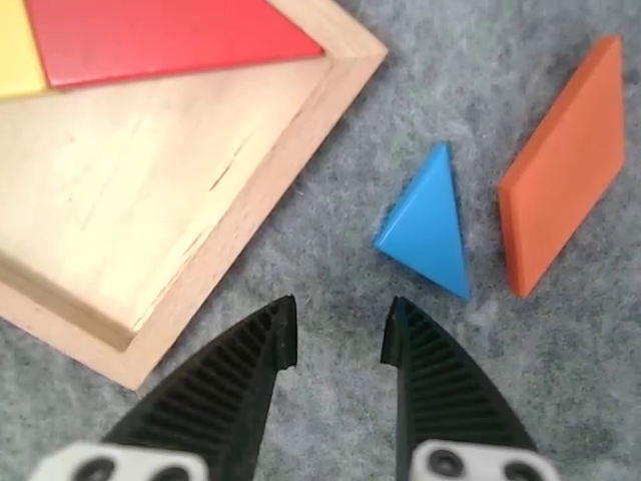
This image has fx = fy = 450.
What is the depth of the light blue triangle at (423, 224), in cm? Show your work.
Actual size ≈ 2.3 cm
Edge pixels: (378, 231), (458, 220)
Size in pixels = √((458 - 378)² + (231 - 220)²) = 81 px
Depth = focal length · actual size / size in pixels = 450 · 2.3 / 81 = 12.8 cm
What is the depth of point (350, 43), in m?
0.11
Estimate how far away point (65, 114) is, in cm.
12.0
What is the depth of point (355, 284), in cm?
14.0
